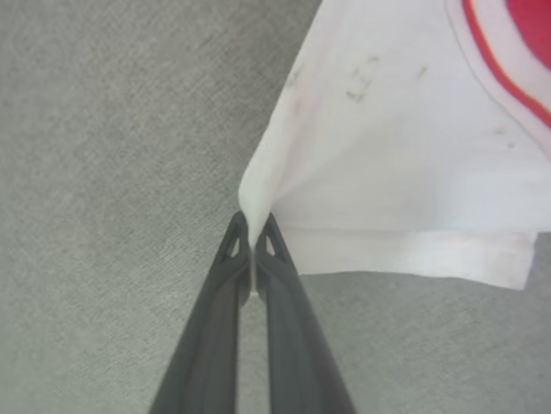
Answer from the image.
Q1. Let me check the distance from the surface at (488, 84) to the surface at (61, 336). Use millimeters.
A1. 252 mm

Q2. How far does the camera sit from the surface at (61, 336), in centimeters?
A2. Close to 16.8 cm.

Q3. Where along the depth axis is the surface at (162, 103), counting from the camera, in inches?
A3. I'd estimate 4.7 in.

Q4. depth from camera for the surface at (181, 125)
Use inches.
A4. Estimated at 4.8 in.

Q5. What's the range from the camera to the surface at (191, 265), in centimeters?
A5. 13.9 cm from the camera.

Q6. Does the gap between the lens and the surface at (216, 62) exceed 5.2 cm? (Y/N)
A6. Y

